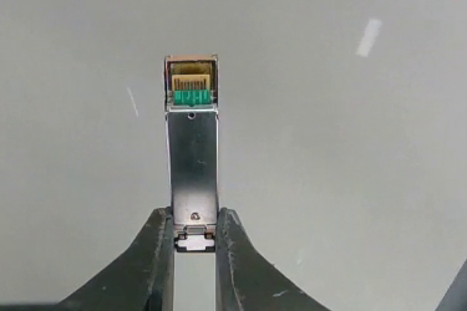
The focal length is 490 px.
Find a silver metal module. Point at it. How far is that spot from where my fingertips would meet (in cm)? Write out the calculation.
Where the fingertips would meet: at (195, 222), depth ~ 14.9 cm
Silver metal module: at (189, 75), depth ~ 12.2 cm
Ahead = object depth - fingertip depth = 12.2 - 14.9 = -2.7 cm
Right of the fingertips ~ -0.1 cm
Down from the fingertips ~ -4.0 cm
Total distance = sqrt(ahead**2 + right**2 + down**2) = sqrt((-2.7)**2 + (-0.1)**2 + (-4.0)**2) = 4.8 cm
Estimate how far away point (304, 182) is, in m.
0.29
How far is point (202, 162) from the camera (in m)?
0.13
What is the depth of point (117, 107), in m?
0.28
